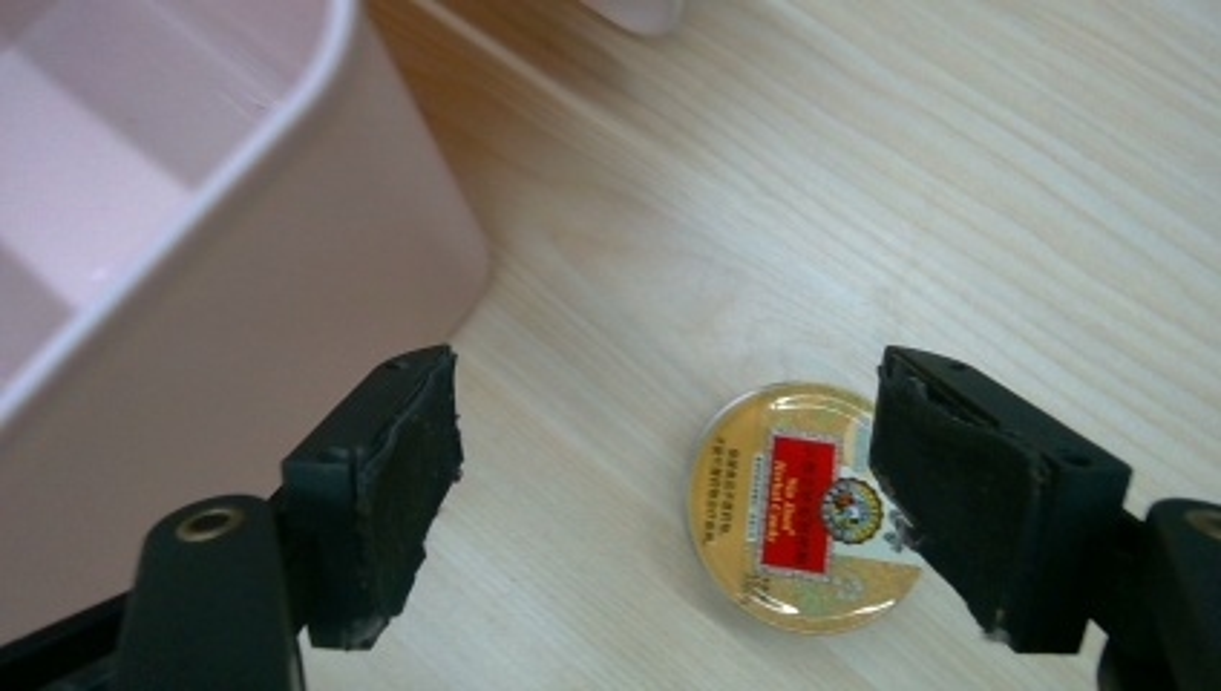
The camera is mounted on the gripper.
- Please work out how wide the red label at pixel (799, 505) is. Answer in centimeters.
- The red label at pixel (799, 505): about 1.5 centimeters.
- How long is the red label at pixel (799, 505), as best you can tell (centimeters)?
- close to 3.6 centimeters
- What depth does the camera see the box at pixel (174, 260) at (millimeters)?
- Its depth is about 88 millimeters.
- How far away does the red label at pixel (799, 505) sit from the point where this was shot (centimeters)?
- Around 17.6 centimeters.
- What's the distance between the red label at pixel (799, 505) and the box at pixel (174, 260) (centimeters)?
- Approximately 15.6 centimeters.
